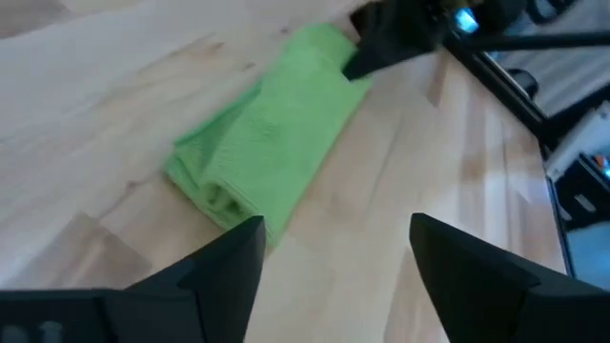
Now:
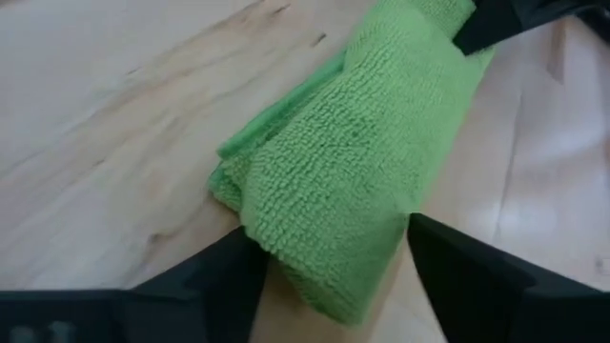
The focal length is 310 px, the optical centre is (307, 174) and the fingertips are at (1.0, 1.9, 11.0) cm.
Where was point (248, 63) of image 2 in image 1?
[195, 80]
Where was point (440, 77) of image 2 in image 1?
[326, 98]
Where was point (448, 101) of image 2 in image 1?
[332, 113]
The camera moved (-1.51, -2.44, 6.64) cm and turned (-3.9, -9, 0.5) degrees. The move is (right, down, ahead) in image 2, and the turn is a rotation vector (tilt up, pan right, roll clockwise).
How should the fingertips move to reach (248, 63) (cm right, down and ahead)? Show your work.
In image 1: (195, 80)
Lens distortion: small
Without the rotation = (195, 80) rotated by (3.9, 9, -0.5) degrees = (245, 62)
Disparity in x = 245 − 248 = -3 px, too small to triangulate
Estimated depth ≈ 13.9 cm
Right of the camera = (x − centre x) × depth ÷ focal length = (248 − 307) × 13.9 ÷ 310 = -2.6 cm
Down from the camera = (y − centre y) × depth ÷ focal length = (63 − 174) × 13.9 ÷ 310 = -5.0 cm
Offset = (right, down, depth) − fingertips = (-2.6, -5.0, 13.9) − (1.0, 1.9, 11.0) = (-3.6, -6.9, 2.9) cm
Is that point where the fingertips would close? no
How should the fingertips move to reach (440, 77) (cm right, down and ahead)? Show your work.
In image 1: (326, 98)
Lens distortion: small
Without the rotation = (326, 98) rotated by (3.9, 9, -0.5) degrees = (376, 73)
Disparity in x = 376 − 440 = -64 px
Pixels from centre = 376 − 307 = 69 px
Depth = (focal length × move right − pixels from centre × move ahead) ÷ disparity = (310 × (-1.51) − 69 × 6.64) ÷ (-64) = (-468.1 − 458.16) ÷ (-64) = -926.26 ÷ (-64) = 14.5 cm
Right of the camera = (x − centre x) × depth ÷ focal length = (440 − 307) × 14.5 ÷ 310 = 6.2 cm
Down from the camera = (y − centre y) × depth ÷ focal length = (77 − 174) × 14.5 ÷ 310 = -4.5 cm
Offset = (right, down, depth) − fingertips = (6.2, -4.5, 14.5) − (1.0, 1.9, 11.0) = (5.2, -6.4, 3.5) cm
Is that point where the fingertips would close? no
